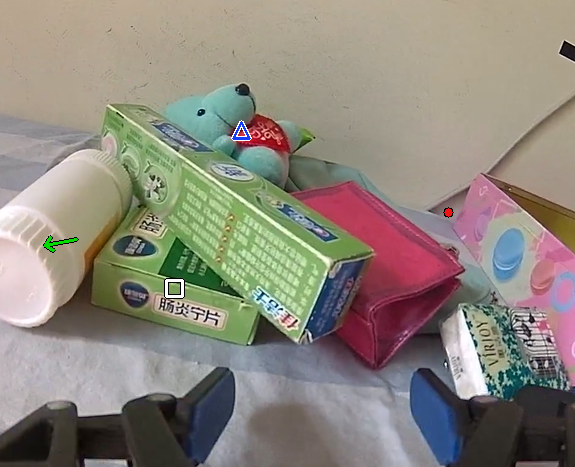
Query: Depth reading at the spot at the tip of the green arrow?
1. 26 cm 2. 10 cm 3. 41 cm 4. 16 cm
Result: 4
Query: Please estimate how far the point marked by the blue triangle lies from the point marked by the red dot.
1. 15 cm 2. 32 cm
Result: 2
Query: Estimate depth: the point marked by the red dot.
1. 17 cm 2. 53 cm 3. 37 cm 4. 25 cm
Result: 2
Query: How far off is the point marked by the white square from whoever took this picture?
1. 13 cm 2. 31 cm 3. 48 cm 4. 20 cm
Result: 4
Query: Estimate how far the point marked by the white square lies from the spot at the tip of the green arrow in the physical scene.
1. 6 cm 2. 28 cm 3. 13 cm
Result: 1
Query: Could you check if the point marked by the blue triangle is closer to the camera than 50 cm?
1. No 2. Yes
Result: 2
